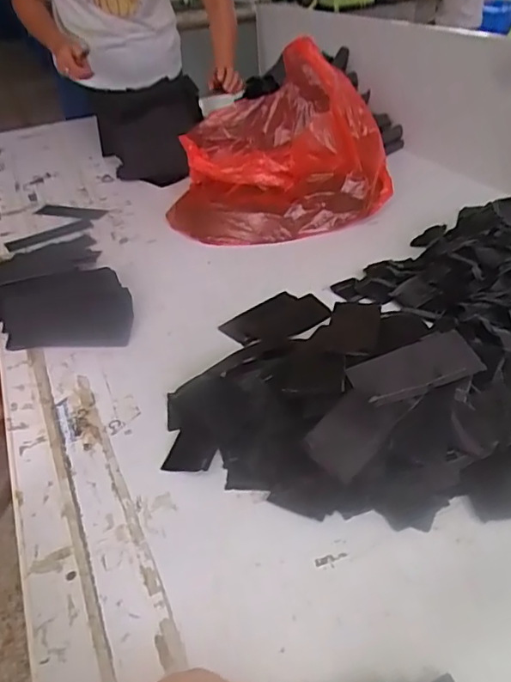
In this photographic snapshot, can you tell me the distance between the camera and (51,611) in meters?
0.43

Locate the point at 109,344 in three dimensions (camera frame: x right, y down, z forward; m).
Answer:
(-0.186, 0.003, 0.710)

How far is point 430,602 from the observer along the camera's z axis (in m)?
0.40

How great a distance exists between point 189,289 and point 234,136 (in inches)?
17.44

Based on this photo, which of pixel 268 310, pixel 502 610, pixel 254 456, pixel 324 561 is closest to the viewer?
pixel 502 610

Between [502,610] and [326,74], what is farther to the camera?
[326,74]

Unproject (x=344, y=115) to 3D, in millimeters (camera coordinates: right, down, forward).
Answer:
(154, -389, 930)

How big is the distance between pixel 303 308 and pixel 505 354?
255 mm

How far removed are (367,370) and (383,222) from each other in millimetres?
465

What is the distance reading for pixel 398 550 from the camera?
441 millimetres

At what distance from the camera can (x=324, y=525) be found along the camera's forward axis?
460 mm

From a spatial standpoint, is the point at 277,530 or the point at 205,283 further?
the point at 205,283

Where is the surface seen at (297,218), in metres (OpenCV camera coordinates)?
(0.069, -0.200, 0.891)

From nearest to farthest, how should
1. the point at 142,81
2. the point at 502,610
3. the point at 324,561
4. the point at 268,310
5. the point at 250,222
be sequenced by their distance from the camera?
the point at 502,610 → the point at 324,561 → the point at 268,310 → the point at 250,222 → the point at 142,81

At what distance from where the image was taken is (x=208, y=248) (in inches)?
35.74

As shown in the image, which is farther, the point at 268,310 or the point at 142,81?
the point at 142,81

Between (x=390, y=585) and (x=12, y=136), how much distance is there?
1.56 m

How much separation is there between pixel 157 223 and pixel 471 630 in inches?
32.32

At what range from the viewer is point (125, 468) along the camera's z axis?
1.748 ft

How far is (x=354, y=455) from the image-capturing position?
1.529 ft

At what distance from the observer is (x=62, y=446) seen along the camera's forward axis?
569mm

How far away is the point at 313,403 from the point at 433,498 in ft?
0.42

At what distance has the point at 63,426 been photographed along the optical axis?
0.59 meters
